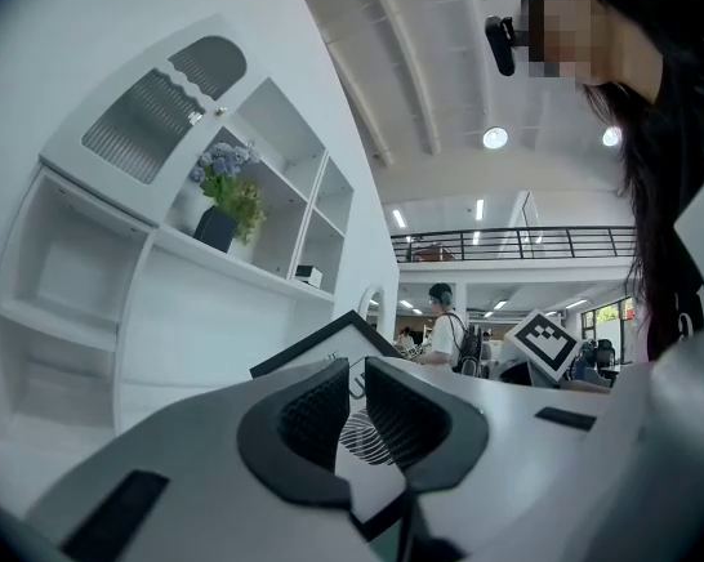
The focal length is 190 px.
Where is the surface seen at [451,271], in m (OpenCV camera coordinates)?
(2.143, -0.188, 3.912)

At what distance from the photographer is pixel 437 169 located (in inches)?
189.49

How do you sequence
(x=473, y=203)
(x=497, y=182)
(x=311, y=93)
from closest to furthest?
(x=311, y=93) → (x=497, y=182) → (x=473, y=203)

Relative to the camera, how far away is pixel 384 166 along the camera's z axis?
551.0 cm

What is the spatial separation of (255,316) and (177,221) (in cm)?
47.7

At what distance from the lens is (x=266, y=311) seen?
0.83m

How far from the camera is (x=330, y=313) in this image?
86.7 centimetres

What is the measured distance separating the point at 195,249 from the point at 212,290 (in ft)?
0.85

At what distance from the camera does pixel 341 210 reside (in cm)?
101.3

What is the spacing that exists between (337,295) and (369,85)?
197.81 inches

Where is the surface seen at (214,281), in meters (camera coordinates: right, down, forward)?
(-0.497, 0.008, 0.622)

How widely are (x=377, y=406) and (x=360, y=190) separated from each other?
6.289 ft

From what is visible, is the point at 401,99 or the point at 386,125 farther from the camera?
the point at 386,125

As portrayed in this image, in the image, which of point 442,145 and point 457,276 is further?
point 442,145

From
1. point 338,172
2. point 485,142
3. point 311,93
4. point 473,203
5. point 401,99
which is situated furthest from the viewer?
point 473,203

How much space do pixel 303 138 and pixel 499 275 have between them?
437.6 cm

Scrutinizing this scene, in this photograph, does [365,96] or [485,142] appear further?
[365,96]

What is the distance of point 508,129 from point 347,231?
5710 mm

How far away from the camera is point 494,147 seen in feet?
10.19

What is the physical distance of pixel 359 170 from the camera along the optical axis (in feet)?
5.67

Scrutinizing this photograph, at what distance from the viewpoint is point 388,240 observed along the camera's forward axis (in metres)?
2.50

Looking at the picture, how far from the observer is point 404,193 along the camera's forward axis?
16.887ft

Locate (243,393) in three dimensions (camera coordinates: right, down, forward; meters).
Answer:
(-0.044, 0.047, 0.069)
